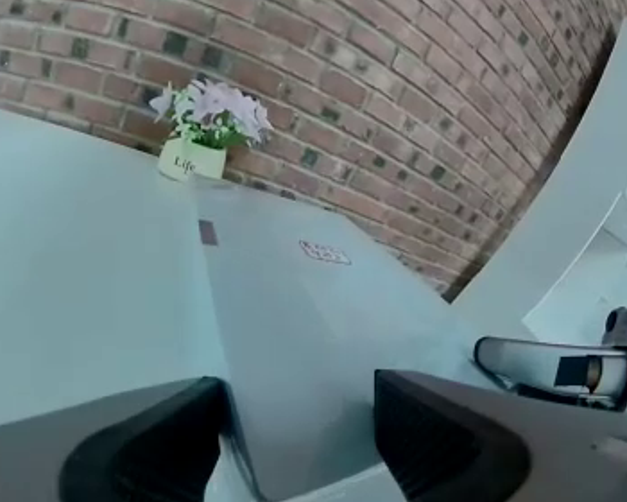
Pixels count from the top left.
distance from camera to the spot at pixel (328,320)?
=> 127 mm.
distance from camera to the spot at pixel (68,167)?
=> 324 mm.
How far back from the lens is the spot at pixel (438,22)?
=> 481 mm.
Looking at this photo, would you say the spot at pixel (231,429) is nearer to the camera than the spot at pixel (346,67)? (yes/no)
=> Yes.
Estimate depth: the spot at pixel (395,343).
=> 132 mm.
